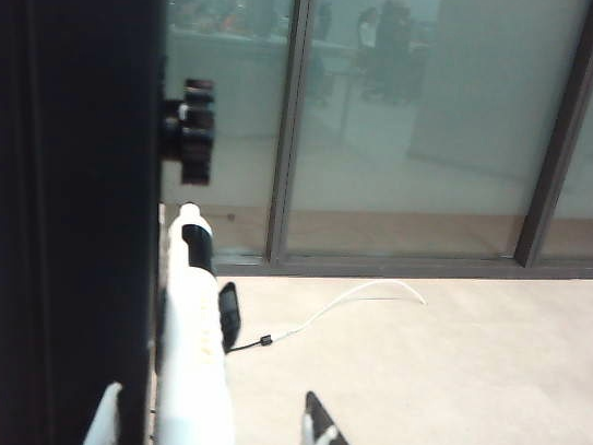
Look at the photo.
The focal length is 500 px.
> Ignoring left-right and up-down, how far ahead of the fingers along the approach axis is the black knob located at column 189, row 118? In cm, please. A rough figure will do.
3cm.
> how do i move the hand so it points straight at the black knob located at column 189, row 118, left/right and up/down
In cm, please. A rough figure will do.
1cm to the left, then 5cm up.
